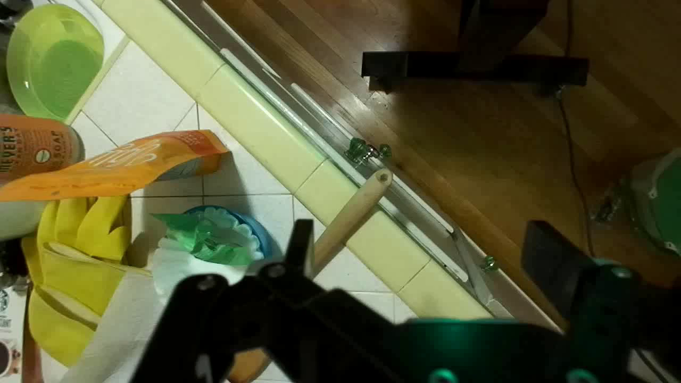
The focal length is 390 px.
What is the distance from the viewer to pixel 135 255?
0.45 metres

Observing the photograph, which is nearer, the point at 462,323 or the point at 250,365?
the point at 462,323

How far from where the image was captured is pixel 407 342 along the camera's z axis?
79mm

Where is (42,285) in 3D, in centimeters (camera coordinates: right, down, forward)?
(-32.5, 10.1, 42.3)

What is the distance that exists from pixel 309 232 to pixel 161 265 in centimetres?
33.1

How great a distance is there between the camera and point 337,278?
0.43 meters

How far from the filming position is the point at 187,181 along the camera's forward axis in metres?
0.43

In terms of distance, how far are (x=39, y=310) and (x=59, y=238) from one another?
3.76 inches

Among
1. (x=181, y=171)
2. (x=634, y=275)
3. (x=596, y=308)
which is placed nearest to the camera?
(x=596, y=308)

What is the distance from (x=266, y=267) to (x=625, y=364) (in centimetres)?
8.8

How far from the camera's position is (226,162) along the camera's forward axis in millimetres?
418

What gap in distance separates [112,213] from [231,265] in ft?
0.45

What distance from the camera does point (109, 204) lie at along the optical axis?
40.4 centimetres

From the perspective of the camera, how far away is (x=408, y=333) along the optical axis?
0.276 feet

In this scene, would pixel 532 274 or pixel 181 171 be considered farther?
pixel 181 171

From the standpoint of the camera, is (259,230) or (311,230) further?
(259,230)

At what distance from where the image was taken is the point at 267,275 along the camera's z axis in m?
0.11

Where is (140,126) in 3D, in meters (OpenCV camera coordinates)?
(-0.218, -0.071, 0.420)

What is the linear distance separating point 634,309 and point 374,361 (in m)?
0.07

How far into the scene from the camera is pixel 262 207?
41.8 cm

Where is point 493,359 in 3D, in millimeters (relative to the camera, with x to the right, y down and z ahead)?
(33, 36, 85)

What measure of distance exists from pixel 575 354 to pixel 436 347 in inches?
1.02

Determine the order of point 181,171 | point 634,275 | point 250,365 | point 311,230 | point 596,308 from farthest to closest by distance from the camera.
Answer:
point 250,365, point 181,171, point 311,230, point 634,275, point 596,308
